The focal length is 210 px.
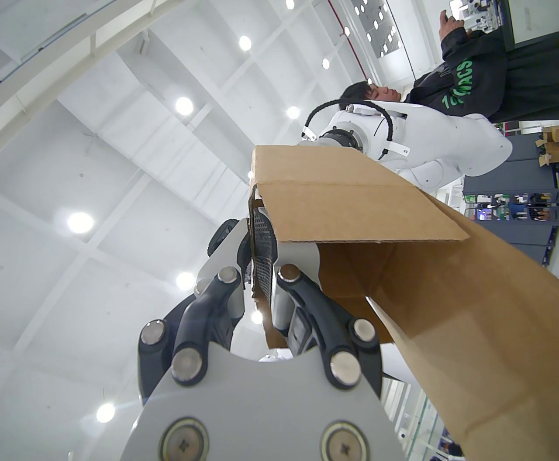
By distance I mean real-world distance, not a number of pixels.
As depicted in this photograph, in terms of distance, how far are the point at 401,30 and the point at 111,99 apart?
22.665 feet

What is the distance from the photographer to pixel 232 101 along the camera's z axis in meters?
3.573

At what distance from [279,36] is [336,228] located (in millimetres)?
5576

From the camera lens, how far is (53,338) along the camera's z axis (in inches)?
95.06

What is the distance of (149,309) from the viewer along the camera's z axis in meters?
3.054

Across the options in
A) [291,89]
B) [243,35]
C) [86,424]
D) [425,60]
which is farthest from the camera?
[425,60]

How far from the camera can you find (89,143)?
246.0cm

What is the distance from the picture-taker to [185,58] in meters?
2.873

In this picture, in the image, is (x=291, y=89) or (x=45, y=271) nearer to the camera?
(x=45, y=271)

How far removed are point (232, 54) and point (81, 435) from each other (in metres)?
6.307

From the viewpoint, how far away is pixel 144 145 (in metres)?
2.578

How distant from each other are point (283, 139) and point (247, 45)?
1.772 m

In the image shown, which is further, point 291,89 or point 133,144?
point 291,89

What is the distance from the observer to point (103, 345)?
9.019ft

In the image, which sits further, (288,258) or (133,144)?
(133,144)

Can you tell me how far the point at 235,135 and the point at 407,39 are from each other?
5.595 meters

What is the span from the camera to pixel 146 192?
9.474 ft

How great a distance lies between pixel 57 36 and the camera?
5.734ft

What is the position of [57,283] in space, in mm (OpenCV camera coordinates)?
(-2482, 676, 2387)

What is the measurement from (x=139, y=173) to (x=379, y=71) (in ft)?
23.055

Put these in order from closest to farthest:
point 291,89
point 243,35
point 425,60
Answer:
point 243,35, point 291,89, point 425,60

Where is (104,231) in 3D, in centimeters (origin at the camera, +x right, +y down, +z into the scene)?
(-207.0, 6.3, 263.1)

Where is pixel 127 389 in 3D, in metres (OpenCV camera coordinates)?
(-2.036, 2.369, 2.941)
